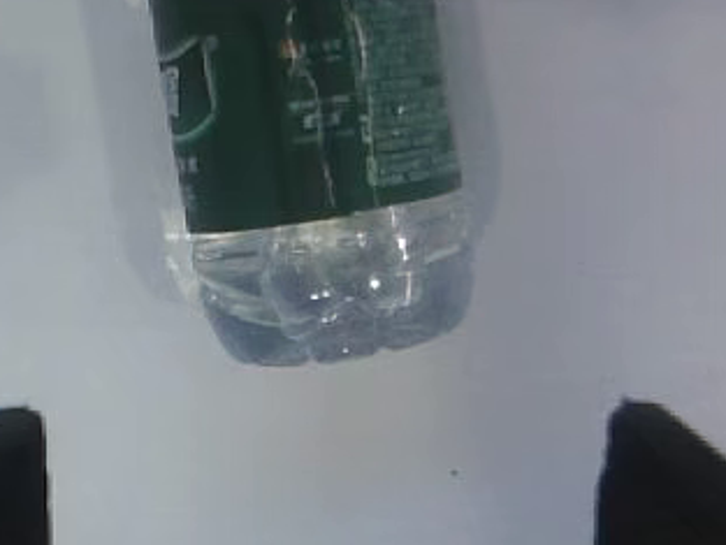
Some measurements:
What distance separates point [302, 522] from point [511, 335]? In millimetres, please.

70 mm

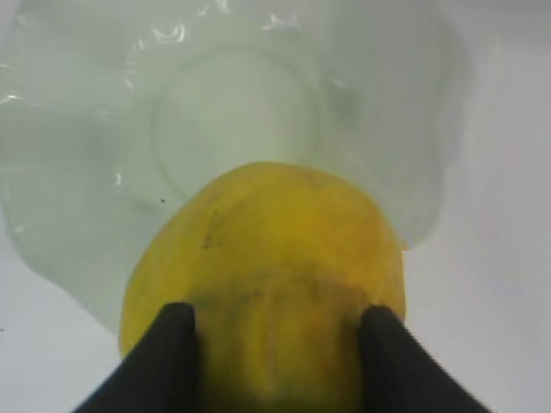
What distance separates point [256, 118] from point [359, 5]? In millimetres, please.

77 mm

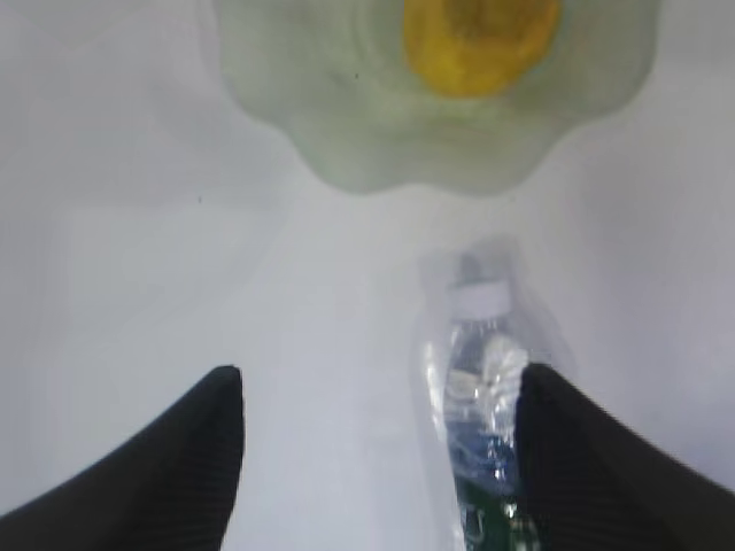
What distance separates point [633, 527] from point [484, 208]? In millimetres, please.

254 mm

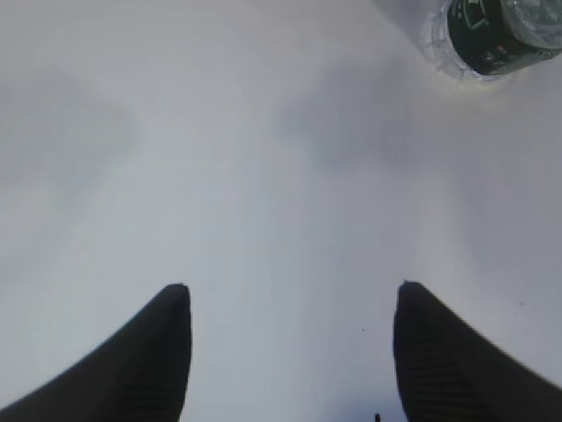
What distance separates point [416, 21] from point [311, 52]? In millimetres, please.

69 mm

